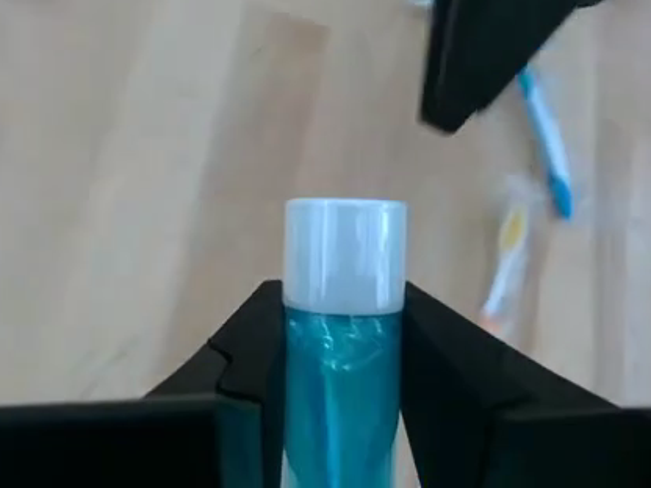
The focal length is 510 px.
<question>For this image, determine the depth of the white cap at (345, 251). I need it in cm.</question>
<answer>I'd estimate 8.8 centimeters.</answer>
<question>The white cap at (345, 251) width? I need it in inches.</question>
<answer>About 0.9 inches.</answer>
